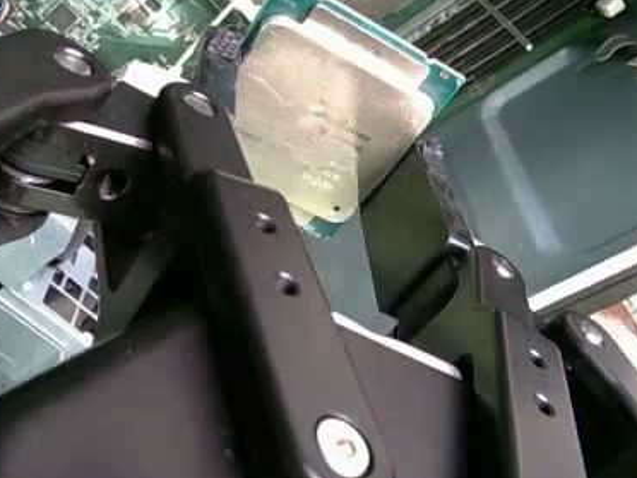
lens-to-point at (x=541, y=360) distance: 10.3 centimetres
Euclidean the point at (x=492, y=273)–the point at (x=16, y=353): 29.7 centimetres
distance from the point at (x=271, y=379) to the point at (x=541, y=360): 5.1 centimetres
